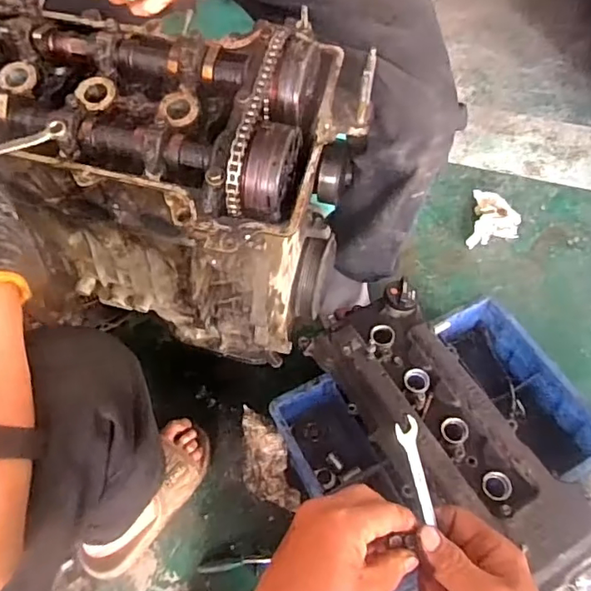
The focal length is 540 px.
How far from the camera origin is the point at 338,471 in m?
0.848

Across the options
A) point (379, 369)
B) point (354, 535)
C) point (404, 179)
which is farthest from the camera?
point (379, 369)

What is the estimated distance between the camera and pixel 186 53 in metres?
0.532

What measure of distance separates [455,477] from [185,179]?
1.603 feet

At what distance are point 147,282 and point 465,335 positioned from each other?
1.866 ft

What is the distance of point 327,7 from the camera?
28.03 inches

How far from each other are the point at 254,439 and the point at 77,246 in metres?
0.401

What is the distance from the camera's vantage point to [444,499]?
681 mm

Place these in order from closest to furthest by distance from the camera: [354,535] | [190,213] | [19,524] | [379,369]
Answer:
[354,535], [19,524], [190,213], [379,369]

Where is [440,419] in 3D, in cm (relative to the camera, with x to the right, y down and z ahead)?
(20.8, 17.7, 76.3)

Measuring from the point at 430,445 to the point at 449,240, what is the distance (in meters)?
0.538

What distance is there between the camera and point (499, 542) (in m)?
0.352

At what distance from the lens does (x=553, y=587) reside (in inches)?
25.10

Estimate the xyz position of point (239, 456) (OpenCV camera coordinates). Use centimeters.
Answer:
(-9.3, 26.8, 88.5)

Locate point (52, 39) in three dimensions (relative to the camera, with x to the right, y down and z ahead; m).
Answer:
(-0.240, -0.251, 0.549)

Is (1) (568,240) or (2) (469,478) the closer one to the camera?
(2) (469,478)

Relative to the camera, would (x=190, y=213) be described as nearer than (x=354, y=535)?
No

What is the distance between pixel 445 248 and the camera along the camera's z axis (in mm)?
1115

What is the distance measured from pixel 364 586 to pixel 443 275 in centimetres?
83.0

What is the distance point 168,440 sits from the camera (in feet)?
2.765

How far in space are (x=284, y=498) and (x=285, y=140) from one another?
0.587 metres

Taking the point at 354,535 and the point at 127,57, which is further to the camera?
the point at 127,57

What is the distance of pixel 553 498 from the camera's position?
26.60 inches
